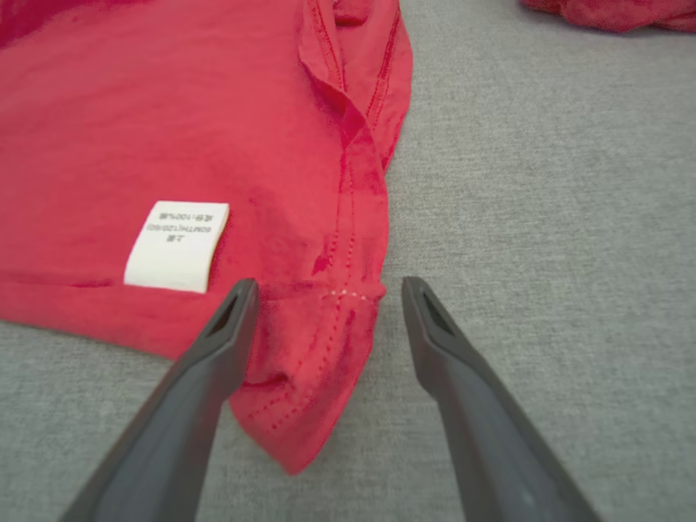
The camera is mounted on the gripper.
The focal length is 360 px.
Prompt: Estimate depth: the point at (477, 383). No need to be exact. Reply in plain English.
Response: The camera is 7 centimeters from the point at (477, 383).

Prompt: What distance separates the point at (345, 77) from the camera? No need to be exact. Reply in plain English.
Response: The depth is 17 centimeters.

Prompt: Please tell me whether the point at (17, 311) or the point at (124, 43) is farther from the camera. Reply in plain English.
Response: The point at (124, 43), by depth.

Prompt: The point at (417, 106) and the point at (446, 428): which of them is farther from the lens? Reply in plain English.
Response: The point at (417, 106) lies farther out.

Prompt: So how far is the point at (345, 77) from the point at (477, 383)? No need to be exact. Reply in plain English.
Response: Close to 15 centimeters.

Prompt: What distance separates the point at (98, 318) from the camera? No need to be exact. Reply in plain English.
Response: Somewhere near 11 centimeters.

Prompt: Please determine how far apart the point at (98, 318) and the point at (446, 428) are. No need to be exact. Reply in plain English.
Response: roughly 11 centimeters

